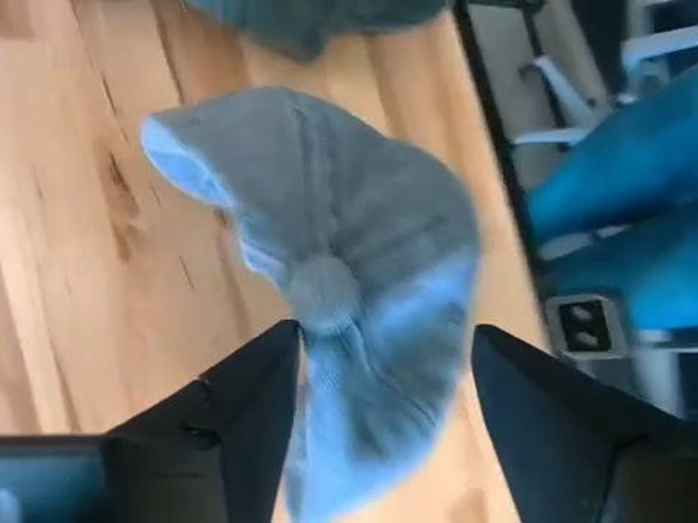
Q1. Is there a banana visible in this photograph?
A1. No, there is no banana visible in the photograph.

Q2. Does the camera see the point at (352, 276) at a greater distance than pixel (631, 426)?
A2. yes

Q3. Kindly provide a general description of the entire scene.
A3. A piece of grey-blue fabric lies on a light wooden surface, with the dark jaws of a gripper reaching in from the bottom of the view. Another piece of dark fabric is partly visible at the top. Beyond the edge of the surface on the right, bright blue material and some pale and dark items appear out of focus.

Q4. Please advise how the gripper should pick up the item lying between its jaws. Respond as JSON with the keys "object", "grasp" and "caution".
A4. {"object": "grey-blue fabric item", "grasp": "close the jaws on a raised fold of the fabric and lift slowly", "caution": "avoid pressing the fingertips hard into the surface beneath"}

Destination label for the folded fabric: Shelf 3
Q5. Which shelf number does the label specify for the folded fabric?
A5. Shelf 3

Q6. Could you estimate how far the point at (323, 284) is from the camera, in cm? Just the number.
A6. 12.2

